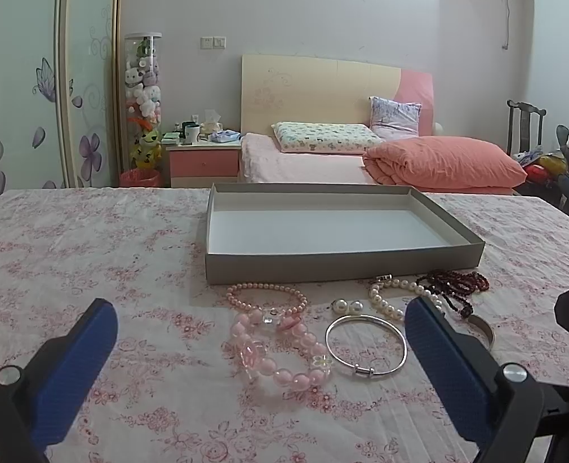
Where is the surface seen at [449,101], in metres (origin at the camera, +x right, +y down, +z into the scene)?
(1.390, -1.050, 2.504)

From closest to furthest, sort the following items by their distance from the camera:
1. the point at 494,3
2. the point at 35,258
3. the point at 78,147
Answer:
the point at 35,258
the point at 78,147
the point at 494,3

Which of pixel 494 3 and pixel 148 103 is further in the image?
pixel 494 3

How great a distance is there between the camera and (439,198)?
0.609 meters

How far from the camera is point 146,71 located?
1869 mm

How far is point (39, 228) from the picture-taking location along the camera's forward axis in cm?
39.3

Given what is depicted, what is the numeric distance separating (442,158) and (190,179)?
4.810 feet

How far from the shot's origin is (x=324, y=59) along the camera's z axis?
7.137 feet

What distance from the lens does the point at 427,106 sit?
239.2cm

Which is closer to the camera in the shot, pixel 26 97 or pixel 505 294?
pixel 505 294

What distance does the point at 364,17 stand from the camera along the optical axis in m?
2.124

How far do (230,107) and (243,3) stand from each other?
0.753m

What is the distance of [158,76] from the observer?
6.422 ft

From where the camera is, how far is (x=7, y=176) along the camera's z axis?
0.927m

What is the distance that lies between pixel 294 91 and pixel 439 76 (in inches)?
48.78

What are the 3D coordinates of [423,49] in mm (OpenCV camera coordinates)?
(1116, -1392, 2291)

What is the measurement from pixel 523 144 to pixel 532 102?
1.997 feet

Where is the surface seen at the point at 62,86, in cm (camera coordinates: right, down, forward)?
(-102.3, -65.8, 125.3)

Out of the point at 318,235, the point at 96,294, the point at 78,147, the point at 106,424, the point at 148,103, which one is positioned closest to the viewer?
the point at 106,424

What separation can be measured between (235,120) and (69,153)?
3.973ft

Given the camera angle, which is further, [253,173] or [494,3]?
[494,3]

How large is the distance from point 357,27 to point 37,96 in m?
2.109

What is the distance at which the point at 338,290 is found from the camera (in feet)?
1.111
